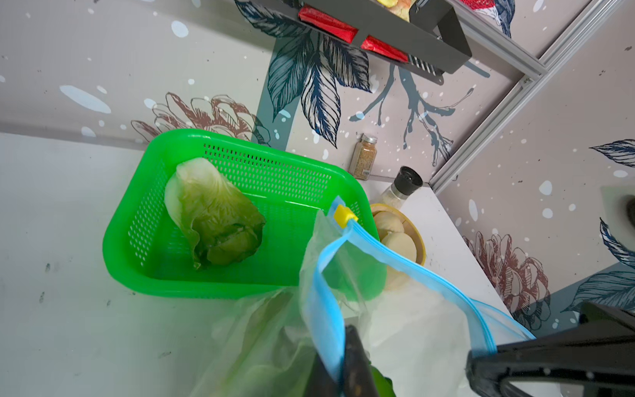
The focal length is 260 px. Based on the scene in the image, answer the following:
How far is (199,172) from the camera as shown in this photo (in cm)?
41.3

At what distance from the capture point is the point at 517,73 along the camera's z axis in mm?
673

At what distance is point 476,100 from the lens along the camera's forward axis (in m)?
0.729

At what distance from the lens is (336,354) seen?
79 mm

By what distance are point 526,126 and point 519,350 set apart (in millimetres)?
778

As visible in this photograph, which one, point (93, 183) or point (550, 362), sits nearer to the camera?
point (550, 362)

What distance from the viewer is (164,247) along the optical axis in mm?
407

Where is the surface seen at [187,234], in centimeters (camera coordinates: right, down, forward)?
(-16.6, 4.2, 34.9)

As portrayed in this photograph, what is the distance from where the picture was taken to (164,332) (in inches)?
13.70

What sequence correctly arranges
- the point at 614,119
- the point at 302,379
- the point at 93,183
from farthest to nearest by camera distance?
1. the point at 614,119
2. the point at 93,183
3. the point at 302,379

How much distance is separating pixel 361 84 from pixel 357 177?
229mm

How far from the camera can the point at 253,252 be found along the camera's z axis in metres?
0.430

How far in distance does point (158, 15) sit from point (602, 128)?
0.911 meters

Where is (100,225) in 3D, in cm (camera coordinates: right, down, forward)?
(-30.9, 3.6, 39.6)

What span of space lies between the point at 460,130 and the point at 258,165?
669mm

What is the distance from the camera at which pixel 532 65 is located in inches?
23.11

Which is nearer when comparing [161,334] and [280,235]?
[161,334]
